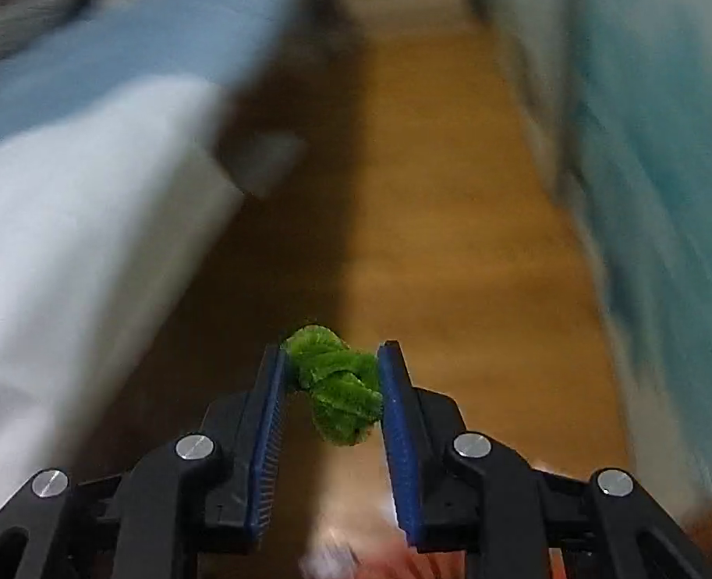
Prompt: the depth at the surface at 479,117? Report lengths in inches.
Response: 50.9 inches

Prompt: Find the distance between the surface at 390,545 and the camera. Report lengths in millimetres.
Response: 660 millimetres

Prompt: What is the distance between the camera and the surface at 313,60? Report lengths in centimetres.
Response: 173.0 centimetres

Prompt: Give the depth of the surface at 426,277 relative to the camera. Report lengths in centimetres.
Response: 99.3 centimetres

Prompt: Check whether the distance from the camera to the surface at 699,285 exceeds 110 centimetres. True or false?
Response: false

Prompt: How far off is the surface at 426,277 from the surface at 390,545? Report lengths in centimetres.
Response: 54.3 centimetres

